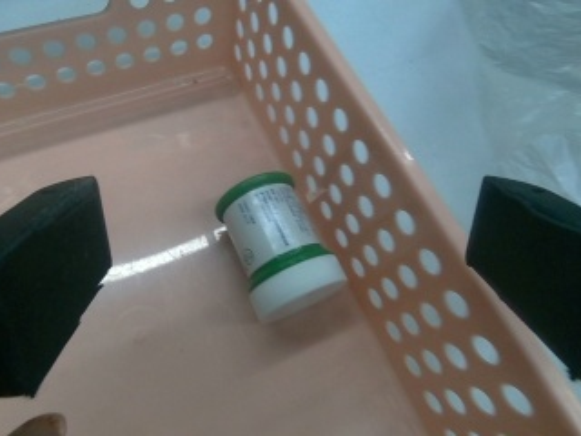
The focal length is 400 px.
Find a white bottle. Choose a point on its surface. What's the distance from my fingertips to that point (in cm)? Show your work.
Where the fingertips would meet: at (286, 201), depth ≈ 10.8 cm
White bottle: at (280, 244), depth ≈ 15.7 cm
Forward = object depth - fingertip depth = 15.7 - 10.8 = 4.9 cm
Right of the fingertips ≈ 0.0 cm
Down from the fingertips ≈ 1.5 cm
Straight-line distance = sqrt(forward^2 + right^2 + down^2) = sqrt(4.9^2 + 0.0^2 + 1.5^2) = 5.1 cm
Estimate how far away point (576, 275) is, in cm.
6.7
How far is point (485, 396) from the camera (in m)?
0.124
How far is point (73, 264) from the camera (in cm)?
7.6
